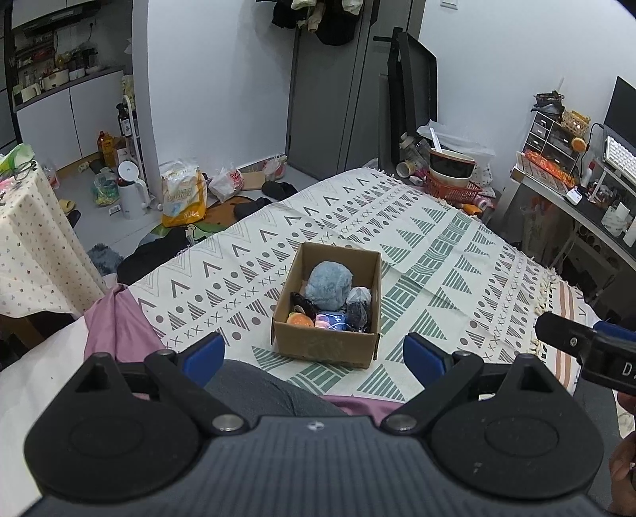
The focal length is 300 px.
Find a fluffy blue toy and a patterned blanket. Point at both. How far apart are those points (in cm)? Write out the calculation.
Fluffy blue toy: at (328, 289), depth ≈ 49.4 cm
Patterned blanket: at (456, 286), depth ≈ 60.5 cm
Offset in the image plane ≈ 29.1 cm
Depth offset = 60.5 − 49.4 = 11.1 cm
Total distance = √(offset in the image plane² + depth offset²) = √(29.1² + 11.1²) = 31.1 cm
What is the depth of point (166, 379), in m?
0.075
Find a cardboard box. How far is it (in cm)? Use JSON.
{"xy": [349, 348], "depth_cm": 41.4}
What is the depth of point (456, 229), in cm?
77.7
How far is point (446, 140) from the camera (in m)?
0.924
